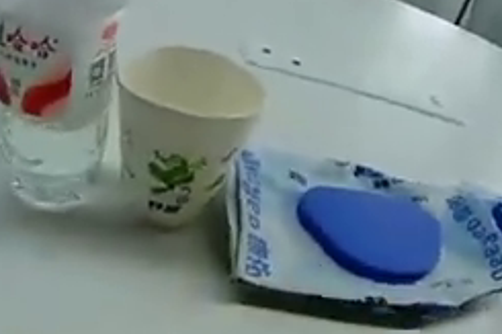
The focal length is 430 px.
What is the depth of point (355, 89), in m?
0.441
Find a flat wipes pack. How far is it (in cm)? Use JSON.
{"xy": [365, 240], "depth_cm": 24.4}
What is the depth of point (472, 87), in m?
0.596
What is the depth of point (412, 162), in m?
0.356
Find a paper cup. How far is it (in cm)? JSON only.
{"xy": [189, 136], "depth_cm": 19.0}
